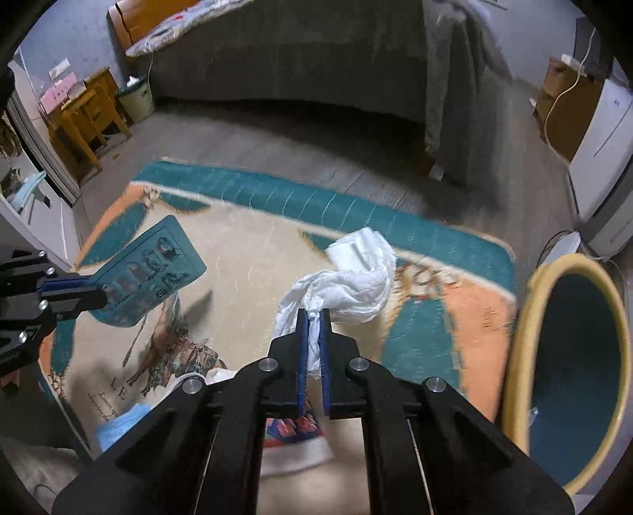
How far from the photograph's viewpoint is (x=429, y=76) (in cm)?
30.7

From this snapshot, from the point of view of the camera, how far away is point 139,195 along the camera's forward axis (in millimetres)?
266

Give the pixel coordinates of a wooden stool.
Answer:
[87, 119]

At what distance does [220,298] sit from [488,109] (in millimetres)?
667

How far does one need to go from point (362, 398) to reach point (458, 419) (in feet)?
0.104

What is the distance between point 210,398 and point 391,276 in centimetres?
10.9

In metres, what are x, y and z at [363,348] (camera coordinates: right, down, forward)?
(0.035, 0.061, 0.158)

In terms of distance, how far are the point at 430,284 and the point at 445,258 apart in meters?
0.026

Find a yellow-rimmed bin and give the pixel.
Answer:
(574, 357)

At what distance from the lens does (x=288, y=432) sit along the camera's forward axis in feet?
0.408

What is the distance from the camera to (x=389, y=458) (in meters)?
0.041

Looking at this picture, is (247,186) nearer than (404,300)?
No

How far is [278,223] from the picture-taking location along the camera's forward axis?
214 mm

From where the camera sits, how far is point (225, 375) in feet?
0.522

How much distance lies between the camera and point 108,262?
114 millimetres

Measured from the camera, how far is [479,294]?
0.159 m

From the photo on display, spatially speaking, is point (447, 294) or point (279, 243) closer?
point (447, 294)

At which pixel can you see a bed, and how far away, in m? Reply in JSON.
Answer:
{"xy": [297, 60], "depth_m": 0.485}

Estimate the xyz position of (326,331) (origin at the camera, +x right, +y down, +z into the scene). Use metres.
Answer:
(0.006, 0.030, 0.100)

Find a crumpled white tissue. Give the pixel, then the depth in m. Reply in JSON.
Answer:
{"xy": [356, 273], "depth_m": 0.132}

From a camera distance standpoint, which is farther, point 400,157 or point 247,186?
point 400,157
